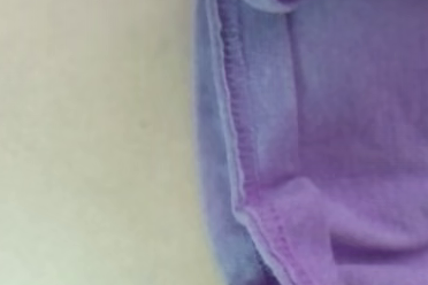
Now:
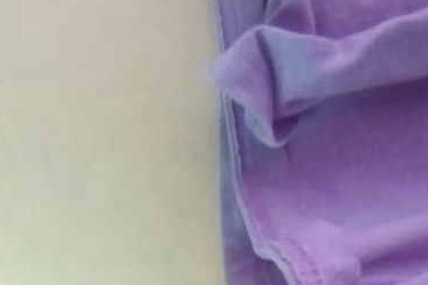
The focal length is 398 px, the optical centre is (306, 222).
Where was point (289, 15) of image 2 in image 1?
out of view
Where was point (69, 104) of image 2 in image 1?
out of view
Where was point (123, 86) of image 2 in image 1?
out of view
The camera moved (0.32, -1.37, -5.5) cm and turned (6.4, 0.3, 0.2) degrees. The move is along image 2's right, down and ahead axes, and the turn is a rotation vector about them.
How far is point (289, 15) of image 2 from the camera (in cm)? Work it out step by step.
Match in image 1: out of view, so can't triangulate
Depth: about 15.4 cm
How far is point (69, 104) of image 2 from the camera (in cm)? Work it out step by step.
Match in image 1: out of view, so can't triangulate
Depth: about 15.3 cm
